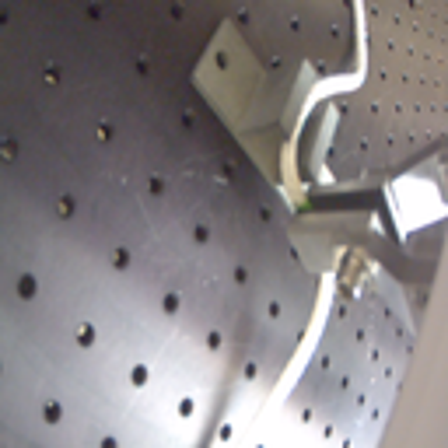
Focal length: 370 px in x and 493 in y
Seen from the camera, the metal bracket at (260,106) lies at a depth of 6 inches.
